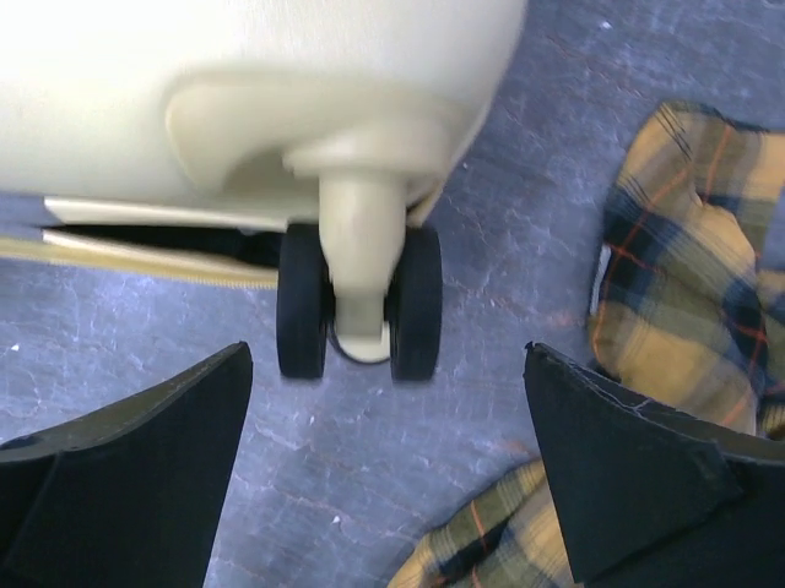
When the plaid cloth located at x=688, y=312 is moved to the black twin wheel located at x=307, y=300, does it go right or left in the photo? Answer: Left
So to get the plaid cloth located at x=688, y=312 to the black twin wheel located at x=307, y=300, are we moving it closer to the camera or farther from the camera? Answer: Closer
